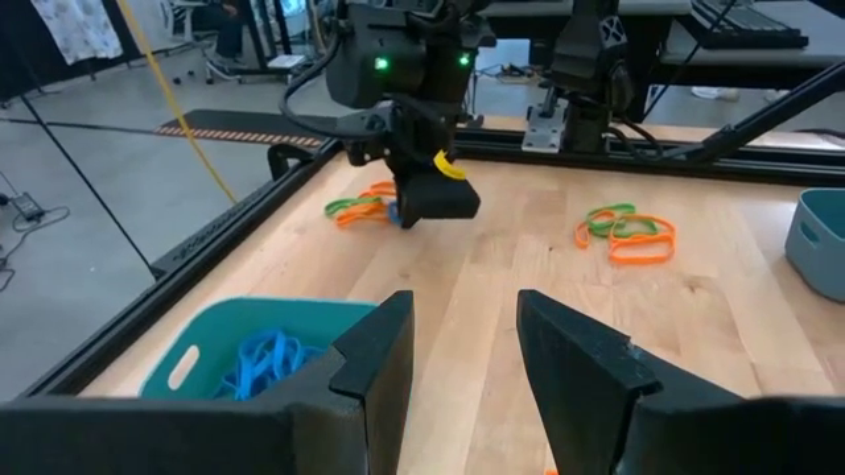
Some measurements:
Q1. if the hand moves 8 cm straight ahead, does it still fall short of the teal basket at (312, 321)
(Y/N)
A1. Y

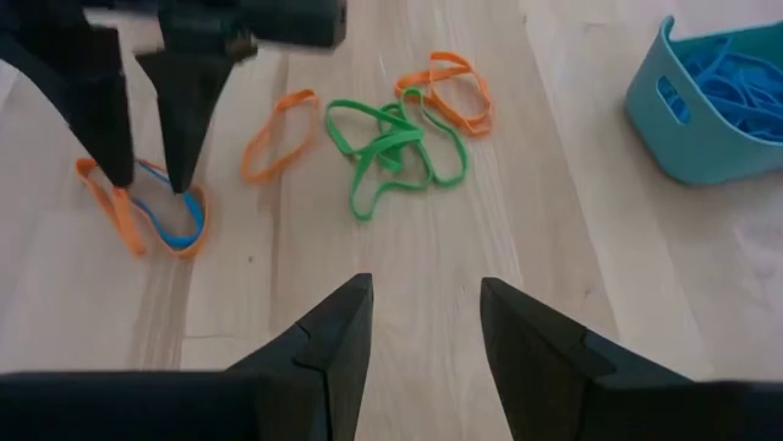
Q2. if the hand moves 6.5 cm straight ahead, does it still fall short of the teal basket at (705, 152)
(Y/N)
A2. Y

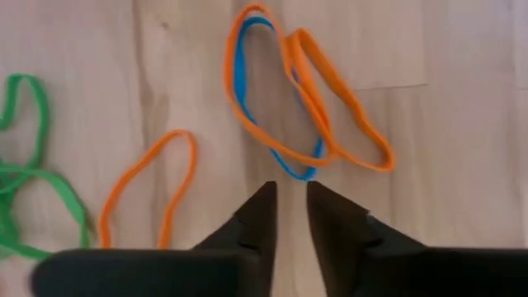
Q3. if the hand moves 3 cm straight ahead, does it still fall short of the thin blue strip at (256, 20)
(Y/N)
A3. Y

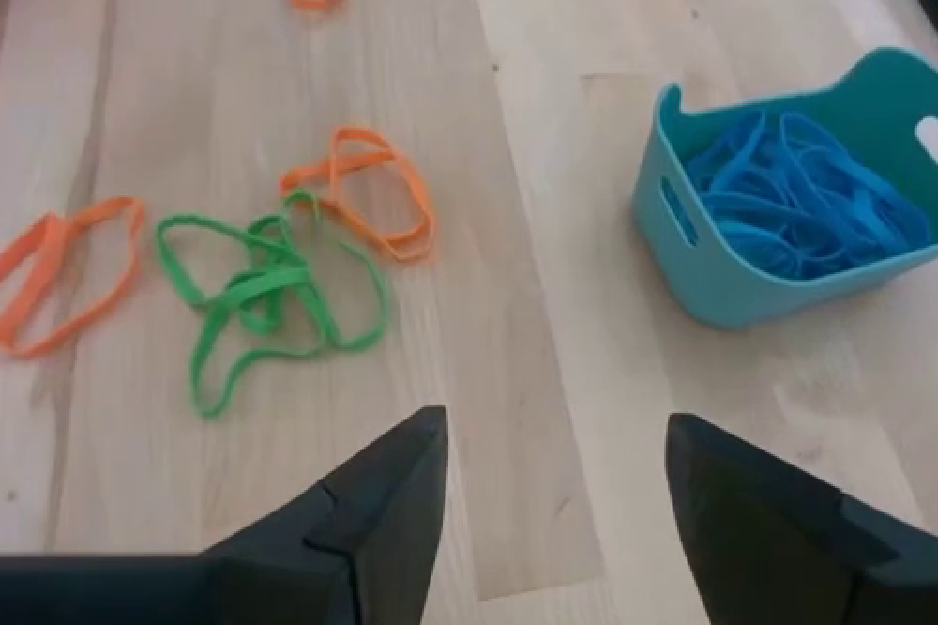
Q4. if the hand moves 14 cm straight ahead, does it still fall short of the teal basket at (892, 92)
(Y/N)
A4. Y

